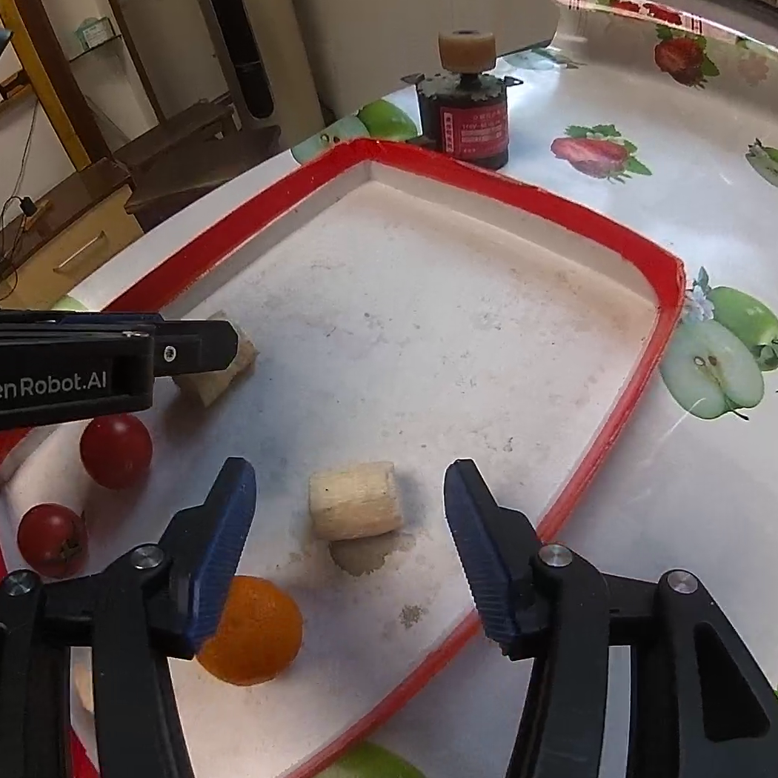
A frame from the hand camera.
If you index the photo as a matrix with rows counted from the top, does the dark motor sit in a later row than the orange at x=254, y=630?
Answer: No.
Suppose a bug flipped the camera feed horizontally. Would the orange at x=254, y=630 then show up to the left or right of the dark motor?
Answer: Right.
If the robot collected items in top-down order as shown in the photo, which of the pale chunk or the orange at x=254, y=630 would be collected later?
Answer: The orange.
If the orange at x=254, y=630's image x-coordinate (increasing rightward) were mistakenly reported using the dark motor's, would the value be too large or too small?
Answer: Too large.
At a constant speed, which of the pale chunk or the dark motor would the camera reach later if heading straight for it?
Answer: The dark motor.
